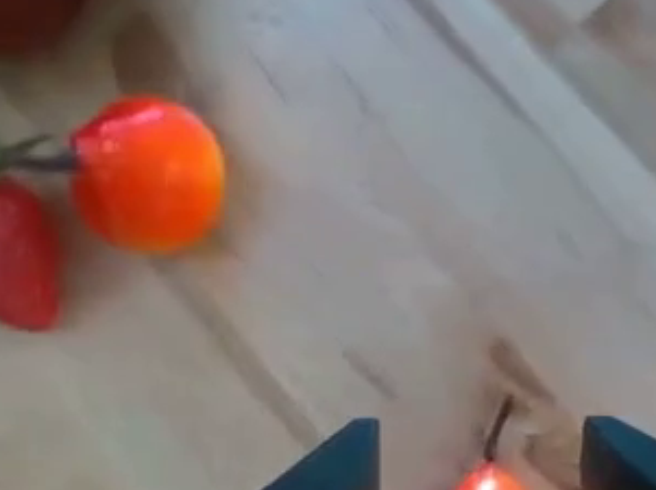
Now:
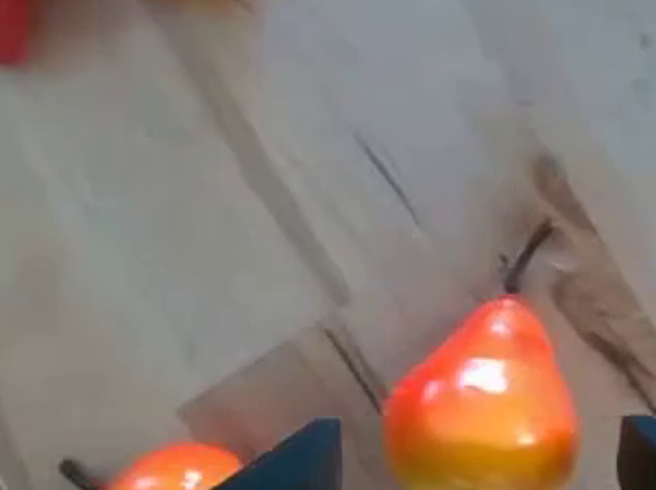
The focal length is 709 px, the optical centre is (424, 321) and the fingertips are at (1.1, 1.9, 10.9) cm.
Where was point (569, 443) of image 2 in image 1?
out of view
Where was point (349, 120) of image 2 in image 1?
[331, 331]
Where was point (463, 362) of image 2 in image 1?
out of view
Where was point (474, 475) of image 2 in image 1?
out of view
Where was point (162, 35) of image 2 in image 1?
[169, 287]
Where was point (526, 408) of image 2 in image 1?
out of view
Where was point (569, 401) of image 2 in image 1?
out of view
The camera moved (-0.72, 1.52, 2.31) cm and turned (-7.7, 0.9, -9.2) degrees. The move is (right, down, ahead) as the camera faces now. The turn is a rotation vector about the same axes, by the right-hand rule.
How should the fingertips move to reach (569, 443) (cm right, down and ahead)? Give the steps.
Match in image 1: out of view, so can't triangulate
Estimated depth ≈ 11.1 cm
Right of the camera = (x − centre x) × depth ÷ focal length = (569 − 424) × 11.1 ÷ 709 = 2.3 cm
Down from the camera = (y − centre y) × depth ÷ focal length = (443 − 321) × 11.1 ÷ 709 = 1.9 cm
Offset = (right, down, depth) − fingertips = (2.3, 1.9, 11.1) − (1.1, 1.9, 10.9) = (1.2, 0.0, 0.2) cm
Would the fingertips close on that exact spot? yes
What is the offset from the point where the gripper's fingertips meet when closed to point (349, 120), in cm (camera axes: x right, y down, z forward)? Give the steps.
Match in image 1: (331, 331)
Lens distortion: small
Without the rotation = (331, 331) rotated by (7.7, -0.9, 9.2) degrees = (326, 219)
Shift in y = 219 − 120 = 99 px
Pixels from centre = 219 − 321 = -102 px
Depth = (focal length × move down − pixels from centre × move ahead) ÷ shift = (709 × 1.52 − (-102) × 2.31) ÷ 99 = (1077.68 − (-235.62)) ÷ 99 = 1313.3 ÷ 99 = 13.3 cm
Right of the camera = (x − centre x) × depth ÷ focal length = (349 − 424) × 13.3 ÷ 709 = -1.4 cm
Down from the camera = (y − centre y) × depth ÷ focal length = (120 − 321) × 13.3 ÷ 709 = -3.8 cm
Offset = (right, down, depth) − fingertips = (-1.4, -3.8, 13.3) − (1.1, 1.9, 10.9) = (-2.5, -5.7, 2.4) cm
Would the fingertips close on that exact spot? no
